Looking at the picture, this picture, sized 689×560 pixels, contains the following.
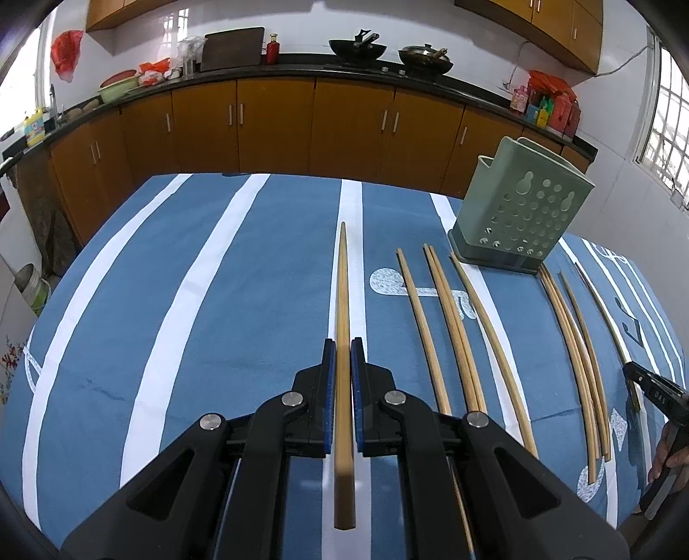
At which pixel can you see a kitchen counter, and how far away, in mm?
[301, 73], 938 mm

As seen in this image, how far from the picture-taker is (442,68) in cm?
105.1

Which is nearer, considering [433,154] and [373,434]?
[373,434]

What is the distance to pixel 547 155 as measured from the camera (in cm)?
21.3

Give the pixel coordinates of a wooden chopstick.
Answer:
(343, 309)

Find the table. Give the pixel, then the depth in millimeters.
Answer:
[193, 302], 191 millimeters

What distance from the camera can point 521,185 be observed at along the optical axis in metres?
0.193

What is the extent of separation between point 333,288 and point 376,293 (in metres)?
0.036

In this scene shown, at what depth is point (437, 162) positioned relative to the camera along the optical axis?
1.296 m

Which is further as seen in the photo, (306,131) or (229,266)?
(306,131)

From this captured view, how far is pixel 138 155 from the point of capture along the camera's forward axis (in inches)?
42.59

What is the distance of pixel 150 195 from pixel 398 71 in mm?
1384

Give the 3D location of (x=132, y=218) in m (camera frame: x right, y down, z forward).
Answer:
(-0.271, -0.079, 0.256)

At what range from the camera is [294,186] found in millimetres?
334

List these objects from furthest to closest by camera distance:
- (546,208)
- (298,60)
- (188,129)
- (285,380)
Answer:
(298,60) > (188,129) > (546,208) > (285,380)

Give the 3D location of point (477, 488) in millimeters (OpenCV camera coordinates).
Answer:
(31, 48, 41)

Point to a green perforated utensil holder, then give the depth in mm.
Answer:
(519, 211), 216 mm

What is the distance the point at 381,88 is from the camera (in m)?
1.004

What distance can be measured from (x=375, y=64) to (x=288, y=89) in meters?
0.550

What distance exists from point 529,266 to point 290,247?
0.283 metres

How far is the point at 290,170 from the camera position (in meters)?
1.315
